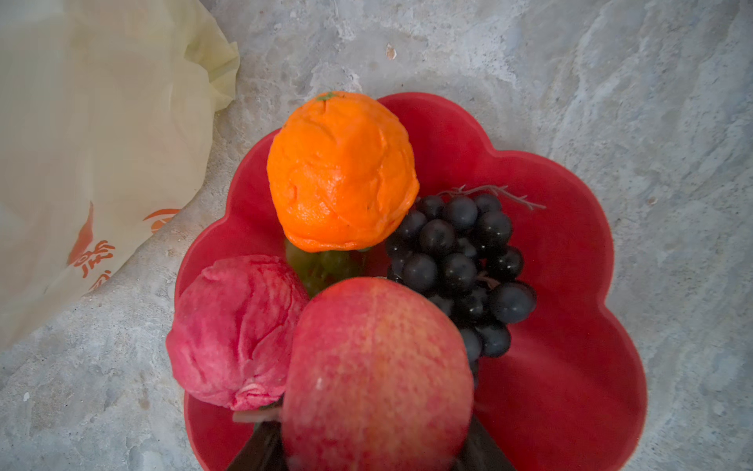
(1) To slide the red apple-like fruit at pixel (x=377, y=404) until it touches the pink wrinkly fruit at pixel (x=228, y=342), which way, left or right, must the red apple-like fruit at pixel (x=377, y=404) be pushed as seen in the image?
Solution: left
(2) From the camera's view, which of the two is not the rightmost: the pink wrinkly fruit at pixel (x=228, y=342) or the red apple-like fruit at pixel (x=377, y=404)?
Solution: the pink wrinkly fruit
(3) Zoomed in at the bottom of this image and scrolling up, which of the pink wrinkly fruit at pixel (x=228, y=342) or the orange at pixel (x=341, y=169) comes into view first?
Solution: the pink wrinkly fruit
